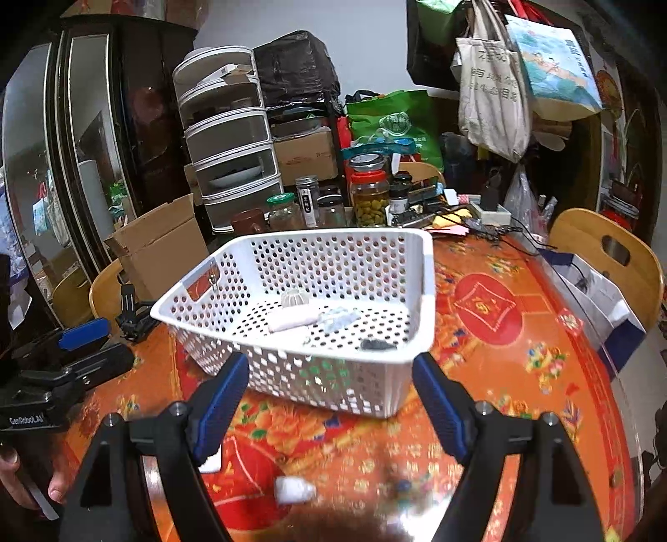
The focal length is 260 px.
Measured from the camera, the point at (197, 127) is 495 millimetres away.
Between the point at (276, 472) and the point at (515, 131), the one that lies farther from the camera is the point at (515, 131).
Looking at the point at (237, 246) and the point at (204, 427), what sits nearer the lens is the point at (204, 427).
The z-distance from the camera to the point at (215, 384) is 87 millimetres.
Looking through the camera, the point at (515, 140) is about 537 millimetres away.
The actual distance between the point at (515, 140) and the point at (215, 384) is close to 896 millimetres.
